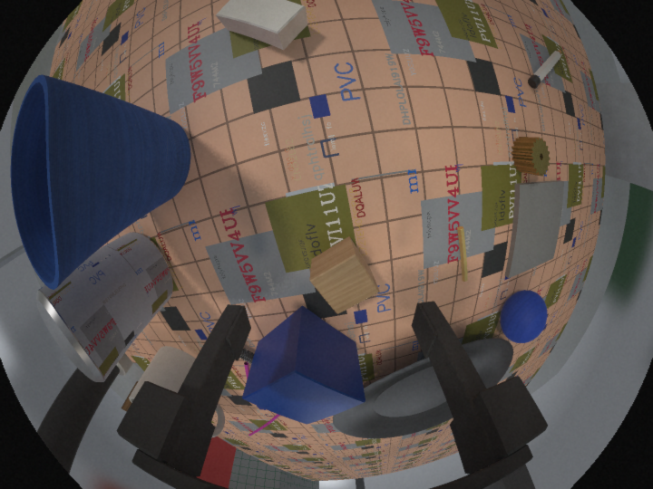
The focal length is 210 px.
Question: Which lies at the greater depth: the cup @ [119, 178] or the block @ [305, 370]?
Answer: The block

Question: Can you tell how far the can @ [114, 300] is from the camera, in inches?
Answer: 3.3 in

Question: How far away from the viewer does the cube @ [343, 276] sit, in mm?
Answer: 119 mm

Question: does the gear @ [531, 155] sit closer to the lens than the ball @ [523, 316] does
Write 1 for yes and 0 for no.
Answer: 1

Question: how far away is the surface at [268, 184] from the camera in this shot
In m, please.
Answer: 0.128 m

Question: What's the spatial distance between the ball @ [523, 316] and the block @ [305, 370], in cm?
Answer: 19.7 cm

